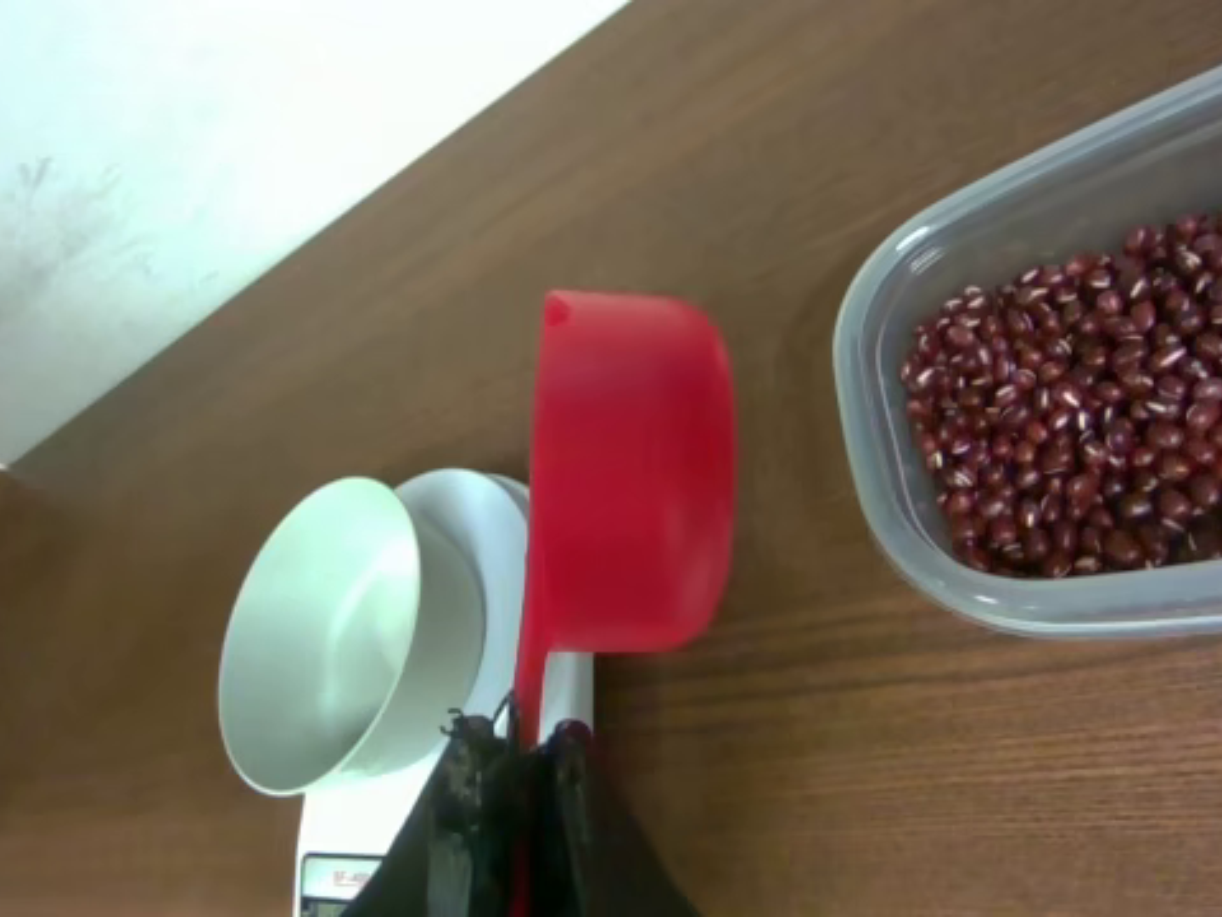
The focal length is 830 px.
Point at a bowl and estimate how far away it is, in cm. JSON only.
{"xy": [355, 625], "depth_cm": 36.6}
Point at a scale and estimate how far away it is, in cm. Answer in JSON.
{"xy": [474, 505], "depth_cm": 34.9}
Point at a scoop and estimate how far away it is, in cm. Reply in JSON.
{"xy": [632, 475], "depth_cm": 9.2}
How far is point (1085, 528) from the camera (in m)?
0.193
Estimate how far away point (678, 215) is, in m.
0.395
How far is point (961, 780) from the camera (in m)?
0.230
